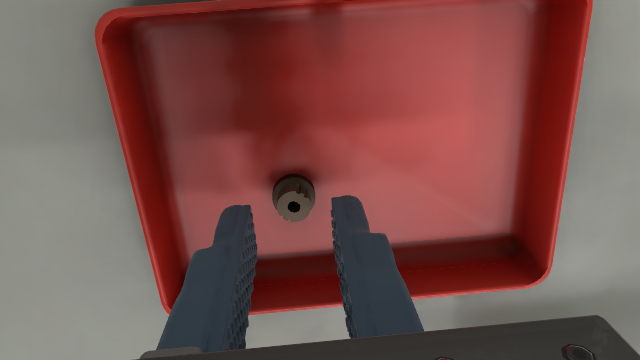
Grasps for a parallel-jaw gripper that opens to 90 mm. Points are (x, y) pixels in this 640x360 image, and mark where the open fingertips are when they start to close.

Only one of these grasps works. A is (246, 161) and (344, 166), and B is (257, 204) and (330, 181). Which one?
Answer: B

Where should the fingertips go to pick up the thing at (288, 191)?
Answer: [[246, 188], [341, 192]]

